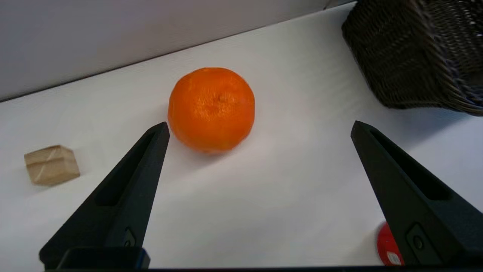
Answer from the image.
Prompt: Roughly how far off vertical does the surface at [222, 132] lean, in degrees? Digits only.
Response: 48

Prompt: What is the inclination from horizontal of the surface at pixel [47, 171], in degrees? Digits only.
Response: 6

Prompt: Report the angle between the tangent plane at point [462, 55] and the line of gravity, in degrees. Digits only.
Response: 89

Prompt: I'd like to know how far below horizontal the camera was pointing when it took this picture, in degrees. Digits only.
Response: 70

